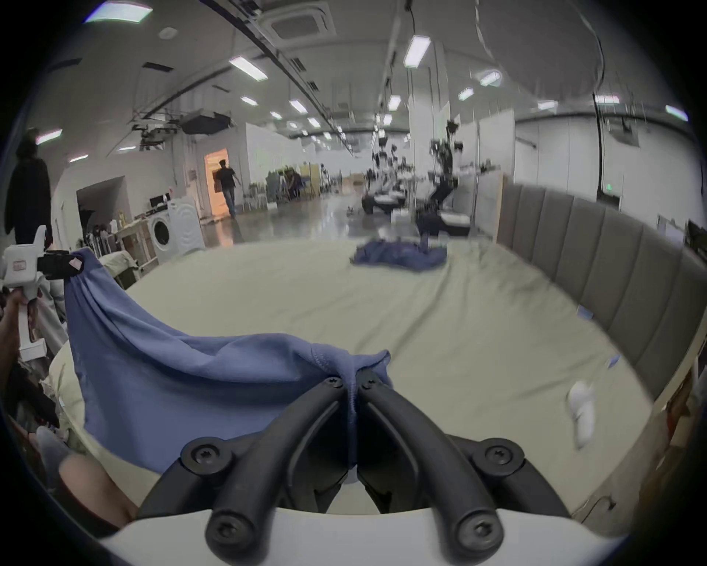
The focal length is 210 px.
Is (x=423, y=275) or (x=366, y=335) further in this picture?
(x=423, y=275)

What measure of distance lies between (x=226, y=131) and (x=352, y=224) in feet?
20.972

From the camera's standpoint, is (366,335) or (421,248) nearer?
(366,335)

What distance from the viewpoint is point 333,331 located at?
0.443m

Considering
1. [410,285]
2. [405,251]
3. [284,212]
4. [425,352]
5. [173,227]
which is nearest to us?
[425,352]

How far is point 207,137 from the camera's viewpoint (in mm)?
5173

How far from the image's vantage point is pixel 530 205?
674 millimetres

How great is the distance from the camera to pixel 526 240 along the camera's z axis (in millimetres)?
739

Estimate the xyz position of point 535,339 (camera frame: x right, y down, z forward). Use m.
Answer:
(0.430, 0.132, 0.361)

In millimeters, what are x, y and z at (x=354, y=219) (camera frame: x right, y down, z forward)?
(20, -1163, 3720)

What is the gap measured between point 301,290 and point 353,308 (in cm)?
17.9

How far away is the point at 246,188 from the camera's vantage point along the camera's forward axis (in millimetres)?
6110

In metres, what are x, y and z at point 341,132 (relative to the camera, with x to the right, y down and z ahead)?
(-0.445, -5.527, 6.400)

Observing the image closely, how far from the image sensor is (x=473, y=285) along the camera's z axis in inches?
23.31

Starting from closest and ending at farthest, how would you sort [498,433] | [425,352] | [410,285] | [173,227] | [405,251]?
1. [498,433]
2. [425,352]
3. [410,285]
4. [405,251]
5. [173,227]

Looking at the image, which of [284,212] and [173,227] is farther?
[284,212]

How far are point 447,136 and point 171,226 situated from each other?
369.3 cm

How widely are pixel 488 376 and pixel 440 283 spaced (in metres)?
0.346

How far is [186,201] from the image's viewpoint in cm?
216.7

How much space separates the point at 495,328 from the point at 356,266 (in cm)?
48.4

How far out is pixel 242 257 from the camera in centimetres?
87.6

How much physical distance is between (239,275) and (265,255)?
202 millimetres

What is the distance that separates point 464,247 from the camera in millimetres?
910
